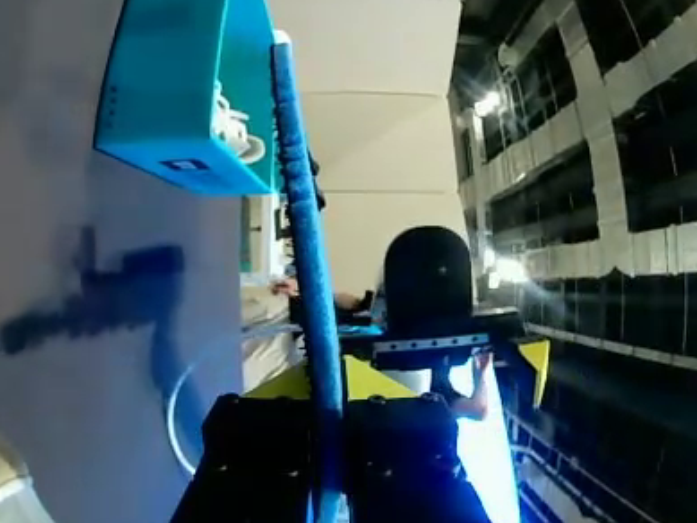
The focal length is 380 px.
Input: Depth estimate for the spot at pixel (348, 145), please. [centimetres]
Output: 263.6 cm
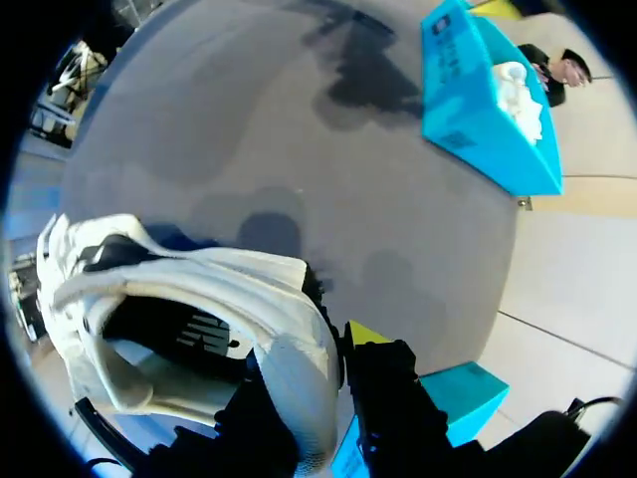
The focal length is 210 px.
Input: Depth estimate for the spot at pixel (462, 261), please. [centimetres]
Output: 30.8 cm
